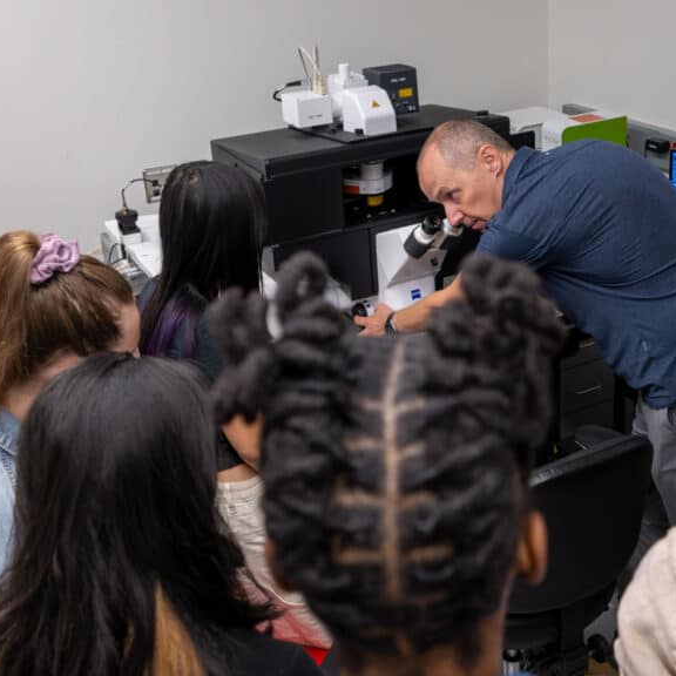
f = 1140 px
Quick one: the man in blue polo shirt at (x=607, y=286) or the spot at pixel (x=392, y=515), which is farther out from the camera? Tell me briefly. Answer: It's the man in blue polo shirt at (x=607, y=286).
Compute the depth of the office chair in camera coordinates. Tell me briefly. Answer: Close to 2.0 meters.
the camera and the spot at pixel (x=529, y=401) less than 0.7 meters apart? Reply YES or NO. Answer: NO
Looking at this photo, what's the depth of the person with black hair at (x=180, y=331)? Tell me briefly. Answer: Looks like 2.1 meters.
